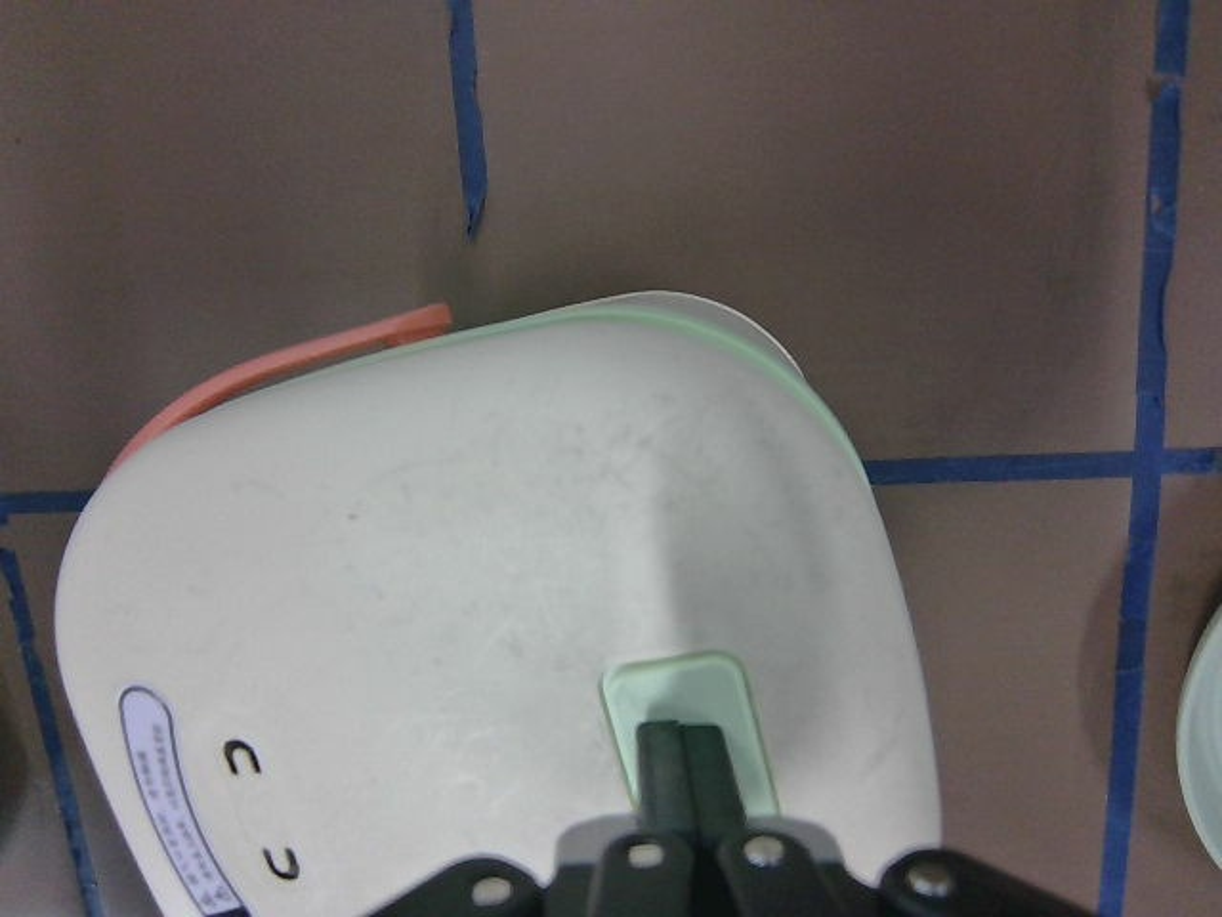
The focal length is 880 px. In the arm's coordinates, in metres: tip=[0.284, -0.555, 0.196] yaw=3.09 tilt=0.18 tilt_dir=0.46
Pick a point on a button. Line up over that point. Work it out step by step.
Button: pixel (736, 698)
Where the gripper would land: (723, 516)
Error right in the image ~ 0.009 m
Error up in the image ~ 0.013 m, ignoring height (the point only appears below the landing spot because of the viewpoint)
Image right, in the arm's axes = (cos(yaw), sin(yaw)) = (cos(3.09), sin(3.09)) = (-0.999, 0.052)
Image up, in the arm's axes = (-sin(yaw), cos(yaw)) = (-0.052, -0.999)
Move = error right * image right + error up * image up = 0.009 * (-0.999, 0.052) + 0.013 * (-0.052, -0.999) = (-0.010, -0.013) m
Goal = tip + move = (0.284, -0.555) + (-0.010, -0.013) = (0.274, -0.568) m
Distance to move = sqrt((-0.010)**2 + (-0.013)**2) = 0.016 m
Lined up before the move (within 0.02 m)? 0.016 < 0.02, so yes
